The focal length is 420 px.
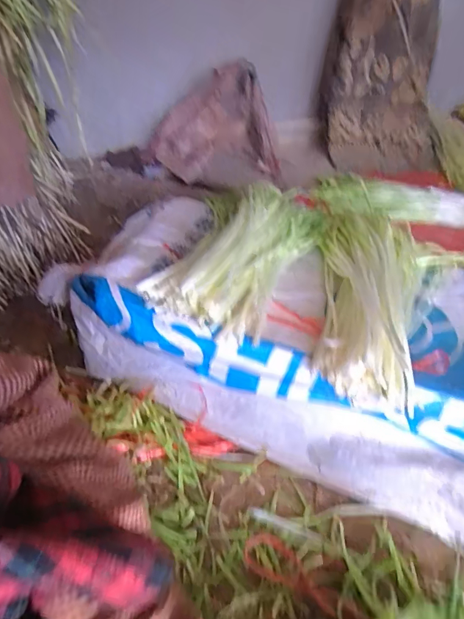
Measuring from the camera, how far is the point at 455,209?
1.369m

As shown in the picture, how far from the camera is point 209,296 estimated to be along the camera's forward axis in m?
0.560

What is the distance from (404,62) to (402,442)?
1.459m

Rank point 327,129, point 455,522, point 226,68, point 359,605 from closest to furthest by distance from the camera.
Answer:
point 359,605
point 455,522
point 226,68
point 327,129

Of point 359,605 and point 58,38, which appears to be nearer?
point 359,605

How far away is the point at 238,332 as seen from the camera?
0.563 m

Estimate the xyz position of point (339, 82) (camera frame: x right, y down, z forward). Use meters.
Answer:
(0.435, -0.906, 1.870)

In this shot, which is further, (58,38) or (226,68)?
(226,68)

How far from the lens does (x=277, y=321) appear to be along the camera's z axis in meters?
0.621

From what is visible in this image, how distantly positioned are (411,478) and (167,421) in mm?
364

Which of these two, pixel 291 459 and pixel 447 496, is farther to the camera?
pixel 291 459

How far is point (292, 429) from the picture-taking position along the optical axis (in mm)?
629

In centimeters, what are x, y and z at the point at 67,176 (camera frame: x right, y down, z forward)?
(-46.0, -36.2, 124.8)

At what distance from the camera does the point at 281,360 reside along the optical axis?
56.3cm

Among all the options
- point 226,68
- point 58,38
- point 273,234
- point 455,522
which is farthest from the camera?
point 226,68

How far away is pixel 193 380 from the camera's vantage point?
0.603 metres

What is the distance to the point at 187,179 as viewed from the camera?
1.542 metres

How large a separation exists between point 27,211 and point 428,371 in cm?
77.2

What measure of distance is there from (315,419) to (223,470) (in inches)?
6.22

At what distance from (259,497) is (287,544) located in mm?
74

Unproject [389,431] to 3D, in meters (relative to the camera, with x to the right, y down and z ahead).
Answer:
(0.218, 0.169, 0.569)

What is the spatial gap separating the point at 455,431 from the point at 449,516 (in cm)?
11.5

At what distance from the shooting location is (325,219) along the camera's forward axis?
2.751 feet
